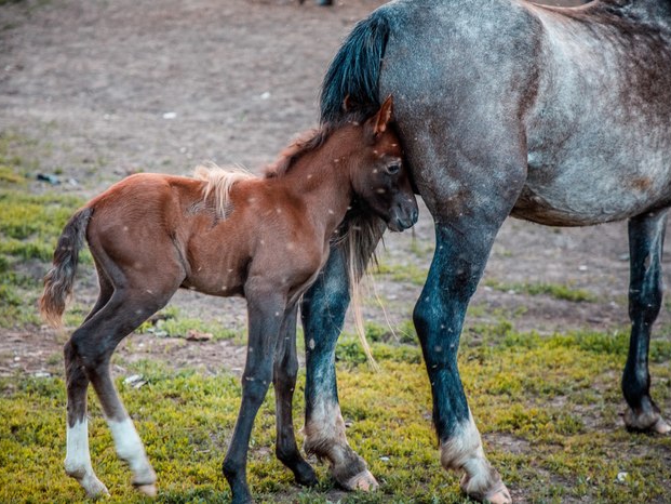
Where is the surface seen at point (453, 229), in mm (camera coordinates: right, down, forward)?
(626, -118, 9030)

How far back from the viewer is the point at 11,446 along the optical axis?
9779 mm

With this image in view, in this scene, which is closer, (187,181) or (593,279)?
(187,181)

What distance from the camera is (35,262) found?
1548 cm

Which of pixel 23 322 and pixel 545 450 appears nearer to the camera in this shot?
pixel 545 450

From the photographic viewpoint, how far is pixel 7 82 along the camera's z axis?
2823cm

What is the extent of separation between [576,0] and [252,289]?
28719mm

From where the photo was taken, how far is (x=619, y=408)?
12.2 m

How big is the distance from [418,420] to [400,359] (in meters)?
1.89

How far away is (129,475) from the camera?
30.5ft

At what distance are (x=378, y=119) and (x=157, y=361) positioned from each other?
4370 millimetres

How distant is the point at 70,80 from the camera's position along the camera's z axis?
2843 centimetres

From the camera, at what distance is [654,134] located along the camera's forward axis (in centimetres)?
998

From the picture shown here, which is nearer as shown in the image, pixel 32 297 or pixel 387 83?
pixel 387 83

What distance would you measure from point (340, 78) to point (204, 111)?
16748 millimetres

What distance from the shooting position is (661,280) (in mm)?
12031

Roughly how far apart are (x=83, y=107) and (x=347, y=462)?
688 inches

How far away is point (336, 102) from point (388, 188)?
695mm

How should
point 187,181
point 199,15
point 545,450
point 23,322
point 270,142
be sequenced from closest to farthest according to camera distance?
point 187,181, point 545,450, point 23,322, point 270,142, point 199,15

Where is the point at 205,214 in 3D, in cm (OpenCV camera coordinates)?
(-65, -19, 853)

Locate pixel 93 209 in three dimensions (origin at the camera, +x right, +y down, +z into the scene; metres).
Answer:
(-1.22, -0.22, 8.57)

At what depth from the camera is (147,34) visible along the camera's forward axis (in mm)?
33122

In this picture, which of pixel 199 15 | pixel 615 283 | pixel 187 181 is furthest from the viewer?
pixel 199 15
